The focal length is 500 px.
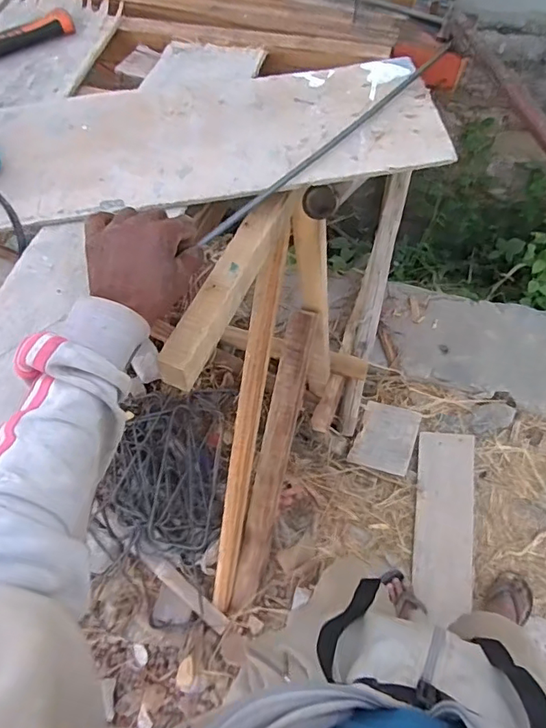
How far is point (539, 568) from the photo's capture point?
1340 mm

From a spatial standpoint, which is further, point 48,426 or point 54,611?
point 48,426

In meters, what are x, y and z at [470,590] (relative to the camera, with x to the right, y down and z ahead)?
(0.508, 0.583, 1.295)

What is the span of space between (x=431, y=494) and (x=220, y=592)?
0.633m

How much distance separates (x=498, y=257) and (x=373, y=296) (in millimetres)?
875

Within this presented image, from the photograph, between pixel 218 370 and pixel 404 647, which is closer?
pixel 404 647

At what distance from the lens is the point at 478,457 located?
1.492 metres

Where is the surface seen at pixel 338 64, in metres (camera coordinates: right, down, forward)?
(0.089, -0.403, 0.678)

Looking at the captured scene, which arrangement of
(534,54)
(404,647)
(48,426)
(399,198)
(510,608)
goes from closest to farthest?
(48,426)
(404,647)
(510,608)
(399,198)
(534,54)

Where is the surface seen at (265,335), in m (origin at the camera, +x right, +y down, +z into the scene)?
(-0.015, -0.058, 1.014)

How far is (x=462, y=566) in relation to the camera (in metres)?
1.327

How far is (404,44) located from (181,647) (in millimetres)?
1349

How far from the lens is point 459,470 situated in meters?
1.437

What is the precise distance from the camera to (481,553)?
1357 mm

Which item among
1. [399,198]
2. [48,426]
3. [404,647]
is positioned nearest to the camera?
[48,426]

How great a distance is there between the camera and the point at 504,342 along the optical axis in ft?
5.199

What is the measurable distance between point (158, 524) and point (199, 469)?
17.8 cm

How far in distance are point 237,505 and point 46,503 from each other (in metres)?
0.833

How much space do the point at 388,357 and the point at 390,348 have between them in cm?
2.9

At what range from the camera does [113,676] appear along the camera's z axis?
127.2cm

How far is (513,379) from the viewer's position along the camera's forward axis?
153.5 centimetres

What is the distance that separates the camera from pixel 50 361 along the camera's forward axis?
0.391 metres
